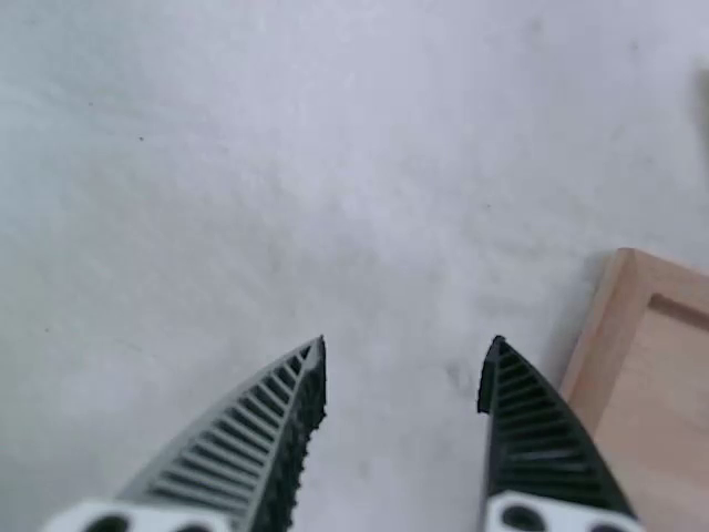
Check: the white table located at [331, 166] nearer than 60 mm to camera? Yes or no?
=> No.
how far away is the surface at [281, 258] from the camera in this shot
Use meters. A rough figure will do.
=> 0.14
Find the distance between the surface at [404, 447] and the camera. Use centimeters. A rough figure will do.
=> 15
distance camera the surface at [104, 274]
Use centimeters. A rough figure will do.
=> 15
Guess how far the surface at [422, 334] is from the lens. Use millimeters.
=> 143
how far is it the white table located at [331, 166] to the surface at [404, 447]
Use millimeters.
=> 83
